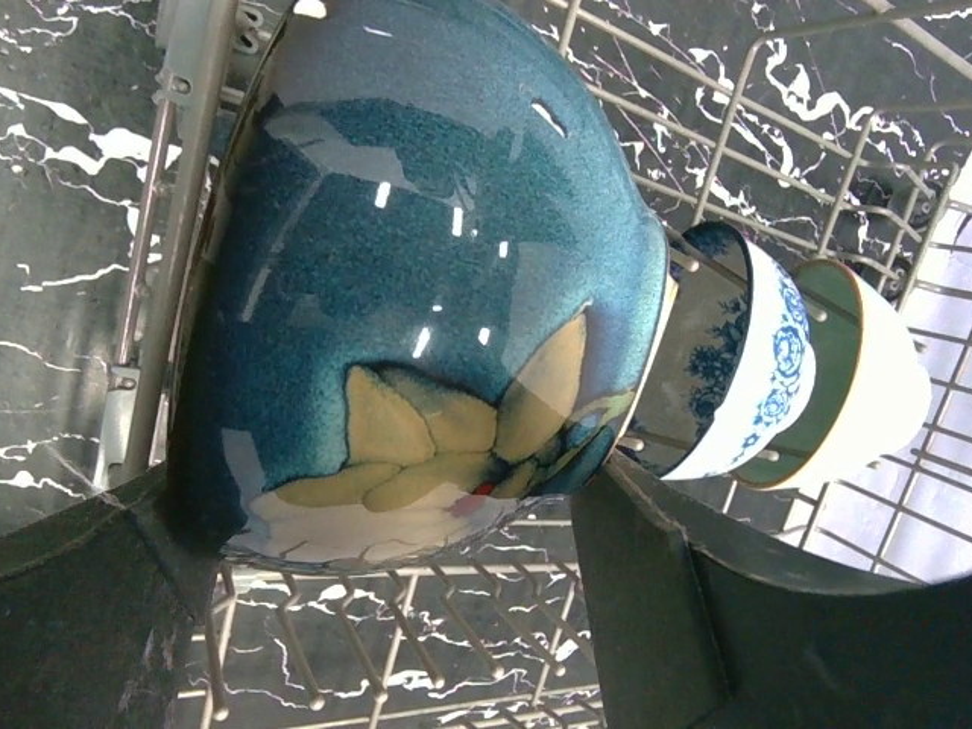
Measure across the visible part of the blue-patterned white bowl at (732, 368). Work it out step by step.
Actual span ≈ 9.0 cm
Edges: (701, 478), (763, 252)
Apparent span = √((763 − 701)² + (478 − 252)²) = 234 px
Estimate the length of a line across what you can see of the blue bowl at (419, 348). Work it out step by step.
Actual span ≈ 6.8 cm
Edges: (214, 251), (652, 339)
Apparent span = √((652 − 214)² + (339 − 251)²) = 447 px
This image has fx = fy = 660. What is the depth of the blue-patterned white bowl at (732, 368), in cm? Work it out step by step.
Distance = focal length × actual span / apparent span = 660 × 9.0 / 234 = 25.4 cm
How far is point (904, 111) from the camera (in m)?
0.432
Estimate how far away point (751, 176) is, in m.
0.394
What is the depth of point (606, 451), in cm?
11.7
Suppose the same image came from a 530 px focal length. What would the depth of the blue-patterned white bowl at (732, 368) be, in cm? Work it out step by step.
Distance = focal length × actual span / apparent span = 530 × 9.0 / 234 = 20.4 cm
